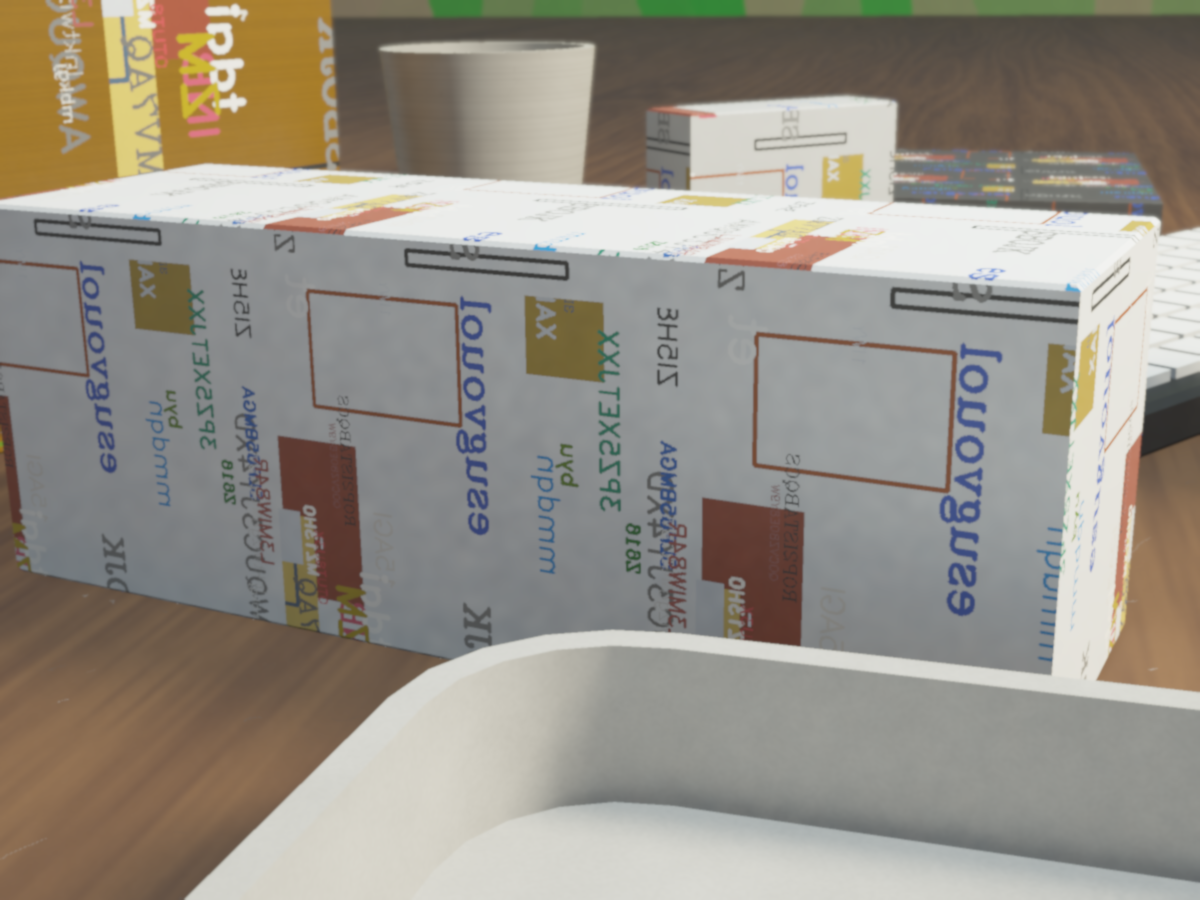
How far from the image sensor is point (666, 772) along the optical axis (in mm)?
232

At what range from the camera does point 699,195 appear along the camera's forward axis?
312mm

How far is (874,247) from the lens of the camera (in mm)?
253

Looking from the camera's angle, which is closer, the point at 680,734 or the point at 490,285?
the point at 680,734

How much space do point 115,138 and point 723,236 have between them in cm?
22.6

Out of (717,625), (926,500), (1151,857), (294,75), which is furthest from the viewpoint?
(294,75)

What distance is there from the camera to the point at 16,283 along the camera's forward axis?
12.36 inches

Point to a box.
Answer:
(580, 411)

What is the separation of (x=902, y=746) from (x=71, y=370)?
0.180m

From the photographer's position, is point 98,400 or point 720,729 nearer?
point 720,729

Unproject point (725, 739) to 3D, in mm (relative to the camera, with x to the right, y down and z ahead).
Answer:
(18, 41, 228)

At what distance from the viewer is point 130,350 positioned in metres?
0.305

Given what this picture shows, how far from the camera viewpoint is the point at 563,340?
0.261m

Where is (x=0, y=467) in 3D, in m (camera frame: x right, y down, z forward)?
(-0.150, 0.004, 0.406)

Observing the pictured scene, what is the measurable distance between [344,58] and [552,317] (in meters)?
2.033

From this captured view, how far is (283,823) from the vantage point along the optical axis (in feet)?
0.594

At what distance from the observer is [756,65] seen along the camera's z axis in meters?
1.954

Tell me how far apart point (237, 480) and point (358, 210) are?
5.5 centimetres
